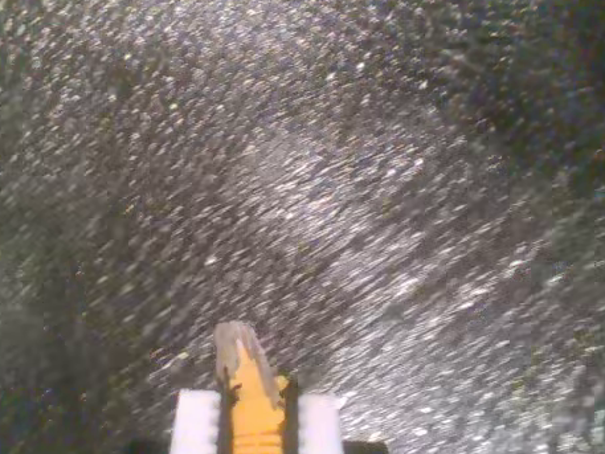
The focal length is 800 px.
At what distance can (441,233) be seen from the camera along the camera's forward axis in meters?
0.34

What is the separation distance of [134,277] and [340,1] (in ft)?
0.47

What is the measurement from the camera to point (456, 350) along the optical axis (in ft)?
1.11

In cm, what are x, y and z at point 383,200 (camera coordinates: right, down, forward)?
(3.4, -1.1, 33.7)

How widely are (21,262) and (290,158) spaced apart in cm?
11.9

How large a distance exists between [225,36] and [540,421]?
0.673ft

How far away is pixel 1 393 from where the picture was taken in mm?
326

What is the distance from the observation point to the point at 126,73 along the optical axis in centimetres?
32.9

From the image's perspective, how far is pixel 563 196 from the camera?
343mm

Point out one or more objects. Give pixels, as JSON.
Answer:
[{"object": "cable", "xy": [252, 450]}]

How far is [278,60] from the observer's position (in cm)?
33.5

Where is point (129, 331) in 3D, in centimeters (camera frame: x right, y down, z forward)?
(-7.1, 4.3, 32.9)

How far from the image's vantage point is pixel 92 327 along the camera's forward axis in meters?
0.33

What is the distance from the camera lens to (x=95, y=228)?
1.077ft

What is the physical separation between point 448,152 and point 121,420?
17.5 centimetres
